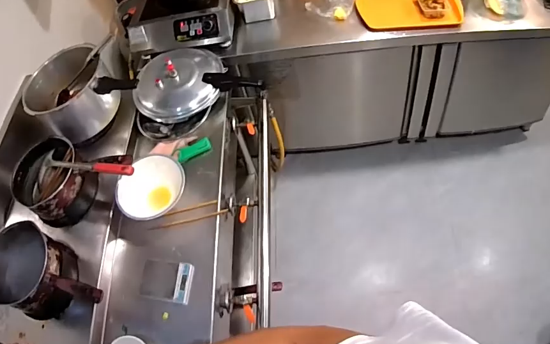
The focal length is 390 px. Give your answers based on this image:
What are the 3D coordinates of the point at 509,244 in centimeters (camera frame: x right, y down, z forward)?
(107.0, 35.8, 154.5)

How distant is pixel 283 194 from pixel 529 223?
47.93 inches

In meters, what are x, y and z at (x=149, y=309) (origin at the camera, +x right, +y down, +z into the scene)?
(-0.305, 0.351, 0.907)

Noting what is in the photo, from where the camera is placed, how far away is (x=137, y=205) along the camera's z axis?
98.7cm

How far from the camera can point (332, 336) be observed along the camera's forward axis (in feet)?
1.356

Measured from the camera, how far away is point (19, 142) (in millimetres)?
1148

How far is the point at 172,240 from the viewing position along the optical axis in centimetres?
99.5

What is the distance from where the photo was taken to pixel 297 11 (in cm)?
136.4

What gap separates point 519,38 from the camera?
1262mm

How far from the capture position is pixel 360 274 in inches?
66.43

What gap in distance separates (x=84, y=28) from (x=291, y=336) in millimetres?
1679

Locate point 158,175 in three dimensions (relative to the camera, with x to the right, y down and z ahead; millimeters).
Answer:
(-309, 13, 1012)

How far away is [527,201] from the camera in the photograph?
5.345 ft

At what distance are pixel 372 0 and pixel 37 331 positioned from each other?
1.491m

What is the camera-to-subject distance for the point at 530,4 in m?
1.203
